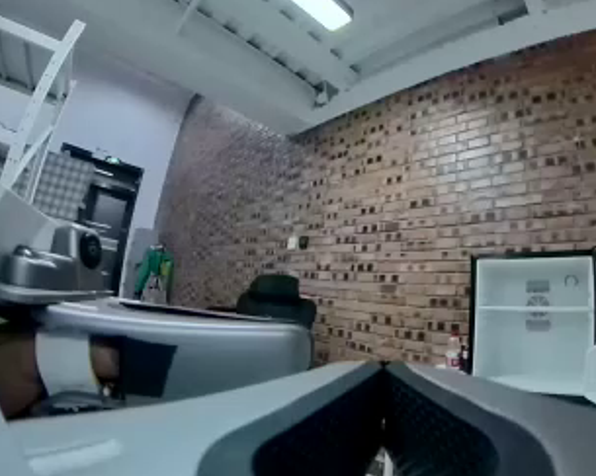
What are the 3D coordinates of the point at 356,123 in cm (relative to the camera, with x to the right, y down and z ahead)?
(40.3, -84.4, 204.5)

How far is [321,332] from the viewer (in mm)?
1903

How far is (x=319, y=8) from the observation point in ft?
4.363

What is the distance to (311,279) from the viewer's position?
2.079 meters

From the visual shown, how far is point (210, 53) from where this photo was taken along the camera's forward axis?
80.24 inches

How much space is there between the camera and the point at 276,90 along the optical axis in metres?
2.363

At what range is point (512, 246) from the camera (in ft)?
3.458

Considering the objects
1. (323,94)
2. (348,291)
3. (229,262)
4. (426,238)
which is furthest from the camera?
(229,262)

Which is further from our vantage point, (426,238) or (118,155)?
(118,155)

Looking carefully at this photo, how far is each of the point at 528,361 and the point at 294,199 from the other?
2008mm

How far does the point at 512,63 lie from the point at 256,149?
2632 mm

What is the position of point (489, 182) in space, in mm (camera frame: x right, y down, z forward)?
(902, -267, 1186)

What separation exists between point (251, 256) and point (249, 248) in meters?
0.101

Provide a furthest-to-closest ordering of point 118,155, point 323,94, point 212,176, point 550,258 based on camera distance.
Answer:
point 118,155
point 212,176
point 323,94
point 550,258

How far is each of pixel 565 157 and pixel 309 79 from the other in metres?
2.205

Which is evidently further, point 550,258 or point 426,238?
point 426,238

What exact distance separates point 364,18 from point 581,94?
1506 mm

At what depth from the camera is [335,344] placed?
1.791m

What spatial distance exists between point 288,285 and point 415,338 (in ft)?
2.495

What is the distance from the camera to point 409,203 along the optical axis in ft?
5.078

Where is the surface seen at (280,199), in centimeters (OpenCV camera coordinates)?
(-15.8, -33.0, 261.4)

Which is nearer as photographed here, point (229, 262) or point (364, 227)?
point (364, 227)

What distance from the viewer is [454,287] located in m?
1.249
